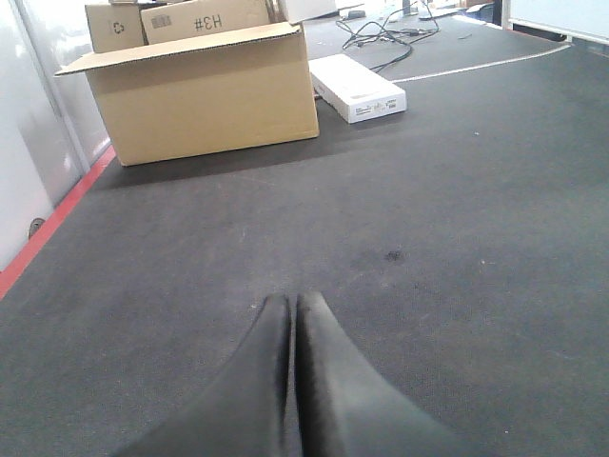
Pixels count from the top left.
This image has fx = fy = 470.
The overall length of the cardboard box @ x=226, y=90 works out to 43.9 centimetres.
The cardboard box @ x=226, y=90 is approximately 24.4 centimetres in width.
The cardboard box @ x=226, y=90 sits 97.3 centimetres from the camera.
